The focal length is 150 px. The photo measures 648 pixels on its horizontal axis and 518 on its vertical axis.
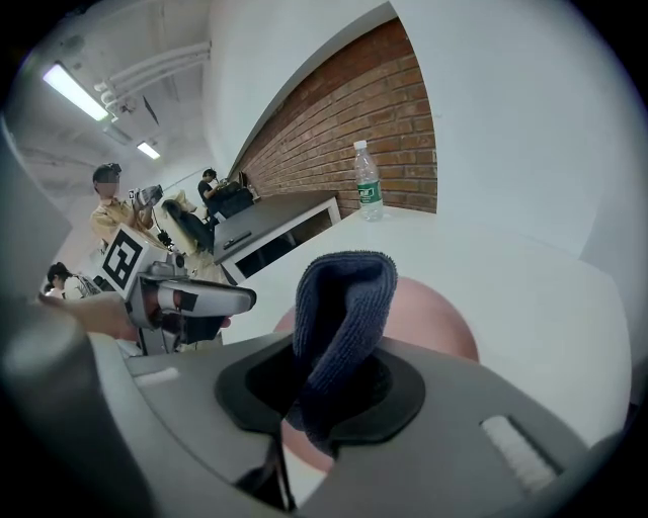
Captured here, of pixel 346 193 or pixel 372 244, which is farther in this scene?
pixel 346 193

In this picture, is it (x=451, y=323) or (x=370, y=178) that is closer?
(x=451, y=323)

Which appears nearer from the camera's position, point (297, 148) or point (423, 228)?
point (423, 228)

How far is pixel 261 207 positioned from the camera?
132.7cm

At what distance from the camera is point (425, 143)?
42.4cm

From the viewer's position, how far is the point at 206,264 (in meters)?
2.755

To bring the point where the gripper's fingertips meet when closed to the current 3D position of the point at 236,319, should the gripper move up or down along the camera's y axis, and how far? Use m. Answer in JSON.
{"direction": "down", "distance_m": 0.091}

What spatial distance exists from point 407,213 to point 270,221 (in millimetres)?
707

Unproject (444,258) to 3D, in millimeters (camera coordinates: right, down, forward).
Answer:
(244, 12, 258)

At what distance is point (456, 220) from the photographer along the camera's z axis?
339mm

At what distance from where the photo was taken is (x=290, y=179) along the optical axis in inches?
52.77

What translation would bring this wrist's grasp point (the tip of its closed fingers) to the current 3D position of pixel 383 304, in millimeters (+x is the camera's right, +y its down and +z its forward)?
(33, -31, -44)

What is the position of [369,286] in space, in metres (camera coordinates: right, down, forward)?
(0.021, 0.016, 0.067)

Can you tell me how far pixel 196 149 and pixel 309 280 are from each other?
5.819m

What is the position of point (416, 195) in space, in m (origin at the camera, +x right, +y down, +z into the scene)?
(0.405, -0.246, 0.577)

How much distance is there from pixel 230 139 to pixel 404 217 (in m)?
2.399

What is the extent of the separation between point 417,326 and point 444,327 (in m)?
0.036

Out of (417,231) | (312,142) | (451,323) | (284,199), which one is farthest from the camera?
(284,199)

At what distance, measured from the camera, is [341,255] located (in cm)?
7.1

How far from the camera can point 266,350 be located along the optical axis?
0.224 ft

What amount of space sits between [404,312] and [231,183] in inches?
100.09

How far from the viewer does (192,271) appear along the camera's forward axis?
2706 mm

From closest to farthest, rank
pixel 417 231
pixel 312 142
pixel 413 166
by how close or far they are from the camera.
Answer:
pixel 417 231
pixel 413 166
pixel 312 142

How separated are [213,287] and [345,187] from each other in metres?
0.892

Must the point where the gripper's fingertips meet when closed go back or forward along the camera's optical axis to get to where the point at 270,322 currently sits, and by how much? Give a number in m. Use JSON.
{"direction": "forward", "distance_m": 0.156}

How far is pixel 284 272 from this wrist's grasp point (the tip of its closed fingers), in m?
0.283

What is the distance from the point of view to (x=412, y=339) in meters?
0.166
